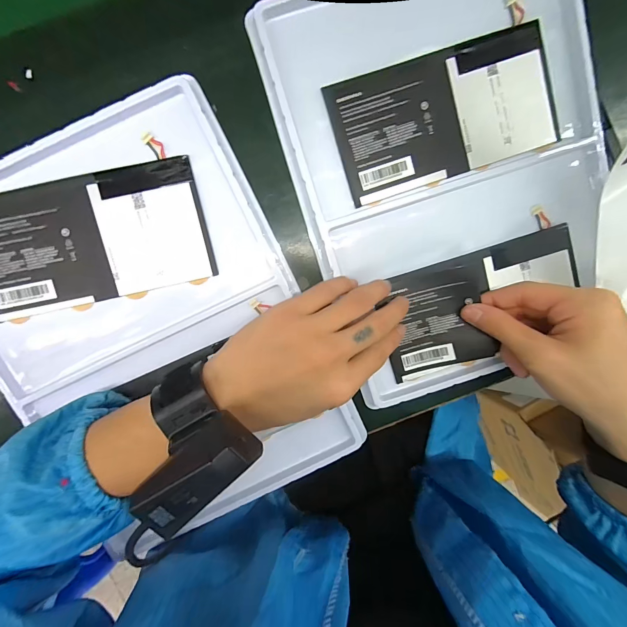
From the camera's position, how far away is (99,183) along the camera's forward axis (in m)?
0.239

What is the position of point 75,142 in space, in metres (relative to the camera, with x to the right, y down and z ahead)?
(-0.171, -0.123, 0.231)

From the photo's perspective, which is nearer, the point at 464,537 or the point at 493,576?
the point at 493,576

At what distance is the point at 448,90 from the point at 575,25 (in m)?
0.103

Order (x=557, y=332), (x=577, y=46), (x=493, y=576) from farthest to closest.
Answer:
(x=577, y=46)
(x=557, y=332)
(x=493, y=576)

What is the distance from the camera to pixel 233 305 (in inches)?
10.22

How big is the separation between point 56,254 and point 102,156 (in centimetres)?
8.2

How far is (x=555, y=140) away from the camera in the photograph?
25.9 cm

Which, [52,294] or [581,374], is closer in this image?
[581,374]

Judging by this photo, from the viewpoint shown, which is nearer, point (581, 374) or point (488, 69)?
point (581, 374)

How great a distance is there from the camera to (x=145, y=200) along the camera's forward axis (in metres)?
0.244

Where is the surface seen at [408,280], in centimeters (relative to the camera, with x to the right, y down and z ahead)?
(7.9, -2.8, 26.6)

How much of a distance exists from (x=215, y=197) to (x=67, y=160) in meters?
0.107

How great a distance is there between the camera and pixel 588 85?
0.248m

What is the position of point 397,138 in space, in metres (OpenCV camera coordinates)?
(0.066, -0.138, 0.252)

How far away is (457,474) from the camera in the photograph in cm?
30.3

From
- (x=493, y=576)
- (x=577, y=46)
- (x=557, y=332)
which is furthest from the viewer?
(x=577, y=46)

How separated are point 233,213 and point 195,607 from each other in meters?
0.274

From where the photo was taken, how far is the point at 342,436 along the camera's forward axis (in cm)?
27.9

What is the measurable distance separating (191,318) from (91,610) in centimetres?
20.8

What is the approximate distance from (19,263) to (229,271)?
0.157 m

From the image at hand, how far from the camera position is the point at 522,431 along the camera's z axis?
753 millimetres

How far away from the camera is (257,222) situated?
0.246 m
